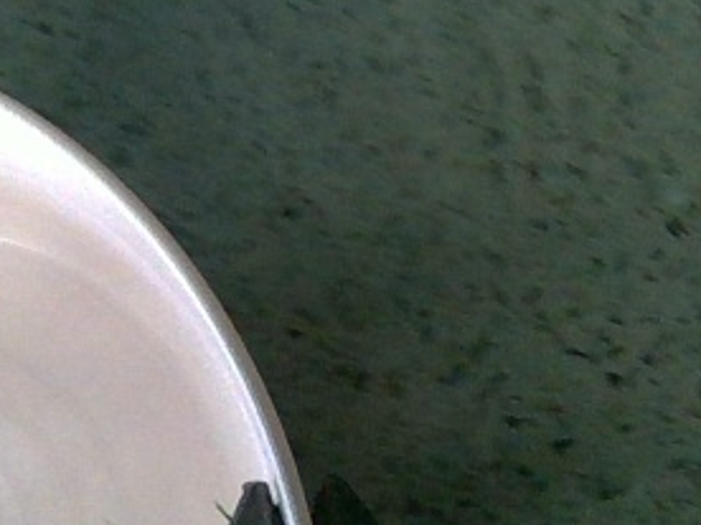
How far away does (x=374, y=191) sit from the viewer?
0.497ft

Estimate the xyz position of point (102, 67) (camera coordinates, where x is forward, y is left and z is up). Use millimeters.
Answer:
(164, 41, 32)

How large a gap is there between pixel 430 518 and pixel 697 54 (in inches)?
2.92

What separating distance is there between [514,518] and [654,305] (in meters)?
0.034

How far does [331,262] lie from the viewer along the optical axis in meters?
0.150

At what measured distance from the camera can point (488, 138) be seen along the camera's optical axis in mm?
150

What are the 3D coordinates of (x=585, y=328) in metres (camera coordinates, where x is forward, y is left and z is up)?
(0.142, -0.031, -0.009)

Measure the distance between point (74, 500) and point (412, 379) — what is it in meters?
0.050

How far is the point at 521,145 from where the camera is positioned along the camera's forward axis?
149 mm

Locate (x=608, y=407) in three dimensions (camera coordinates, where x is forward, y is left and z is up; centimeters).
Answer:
(14.0, -3.4, -1.9)

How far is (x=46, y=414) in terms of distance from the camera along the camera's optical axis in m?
0.131

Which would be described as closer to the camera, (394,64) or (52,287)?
(52,287)

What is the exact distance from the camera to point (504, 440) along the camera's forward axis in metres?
0.141

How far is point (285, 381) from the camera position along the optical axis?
0.147 m

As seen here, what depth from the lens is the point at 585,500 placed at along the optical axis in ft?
0.452

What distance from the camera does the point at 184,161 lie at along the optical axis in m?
0.158

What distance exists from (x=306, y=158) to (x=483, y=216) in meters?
0.028

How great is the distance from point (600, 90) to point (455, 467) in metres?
0.057

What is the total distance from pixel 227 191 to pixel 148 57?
0.028m

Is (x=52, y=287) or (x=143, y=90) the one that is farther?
(x=143, y=90)
